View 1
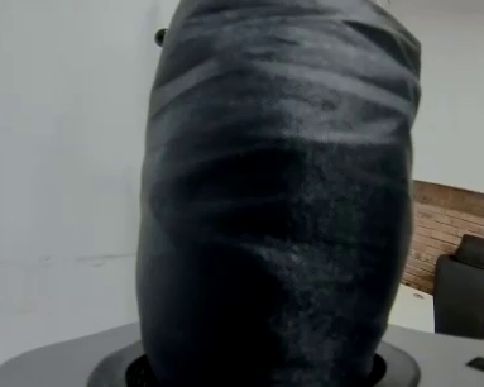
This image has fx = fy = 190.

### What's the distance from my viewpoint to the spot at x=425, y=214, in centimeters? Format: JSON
{"result_cm": 102.8}

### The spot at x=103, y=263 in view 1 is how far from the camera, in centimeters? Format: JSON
{"result_cm": 32.4}

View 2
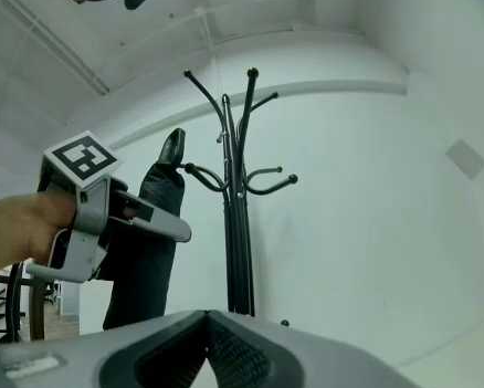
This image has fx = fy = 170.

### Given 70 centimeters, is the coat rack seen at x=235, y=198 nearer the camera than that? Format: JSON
{"result": true}

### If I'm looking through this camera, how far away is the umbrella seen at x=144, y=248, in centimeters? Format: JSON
{"result_cm": 16.8}

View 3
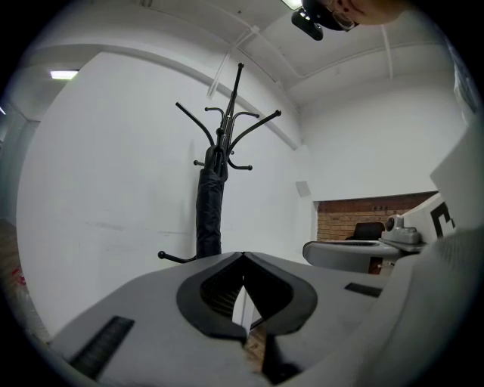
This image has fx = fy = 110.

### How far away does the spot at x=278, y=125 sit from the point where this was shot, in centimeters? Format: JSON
{"result_cm": 128.4}

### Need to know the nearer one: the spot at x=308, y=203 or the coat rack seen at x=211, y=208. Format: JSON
{"result": "coat rack seen at x=211, y=208"}

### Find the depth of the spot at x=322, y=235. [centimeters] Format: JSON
{"result_cm": 129.0}

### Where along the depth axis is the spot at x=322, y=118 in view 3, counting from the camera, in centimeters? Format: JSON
{"result_cm": 150.9}

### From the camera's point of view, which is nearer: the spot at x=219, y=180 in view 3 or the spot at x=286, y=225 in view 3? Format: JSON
{"result": "spot at x=219, y=180 in view 3"}

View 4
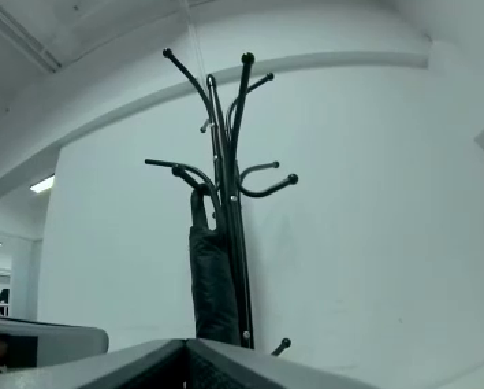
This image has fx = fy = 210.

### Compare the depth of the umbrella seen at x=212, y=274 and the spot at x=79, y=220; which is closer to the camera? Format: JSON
{"result": "umbrella seen at x=212, y=274"}

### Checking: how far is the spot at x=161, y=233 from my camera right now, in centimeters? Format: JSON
{"result_cm": 75.7}

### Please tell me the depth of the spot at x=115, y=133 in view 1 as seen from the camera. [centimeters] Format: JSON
{"result_cm": 32.2}

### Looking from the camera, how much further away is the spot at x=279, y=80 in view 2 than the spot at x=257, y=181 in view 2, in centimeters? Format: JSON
{"result_cm": 29.9}

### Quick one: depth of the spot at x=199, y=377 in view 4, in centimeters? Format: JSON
{"result_cm": 7.4}

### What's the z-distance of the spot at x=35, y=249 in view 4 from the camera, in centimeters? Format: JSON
{"result_cm": 234.9}

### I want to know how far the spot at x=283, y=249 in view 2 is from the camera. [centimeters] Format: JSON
{"result_cm": 62.3}

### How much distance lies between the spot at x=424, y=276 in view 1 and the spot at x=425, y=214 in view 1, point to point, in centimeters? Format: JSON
{"result_cm": 45.8}

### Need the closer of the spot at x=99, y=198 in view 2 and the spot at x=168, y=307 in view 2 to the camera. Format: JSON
{"result": "spot at x=99, y=198 in view 2"}

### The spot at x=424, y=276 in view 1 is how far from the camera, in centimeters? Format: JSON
{"result_cm": 94.9}

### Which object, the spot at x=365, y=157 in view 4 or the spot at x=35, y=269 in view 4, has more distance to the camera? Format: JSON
{"result": "spot at x=35, y=269 in view 4"}

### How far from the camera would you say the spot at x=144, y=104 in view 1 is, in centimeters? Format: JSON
{"result_cm": 34.5}

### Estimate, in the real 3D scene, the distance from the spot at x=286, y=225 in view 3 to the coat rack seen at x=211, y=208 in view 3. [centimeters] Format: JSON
{"result_cm": 109.9}

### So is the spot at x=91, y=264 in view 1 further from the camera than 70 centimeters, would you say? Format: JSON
{"result": false}

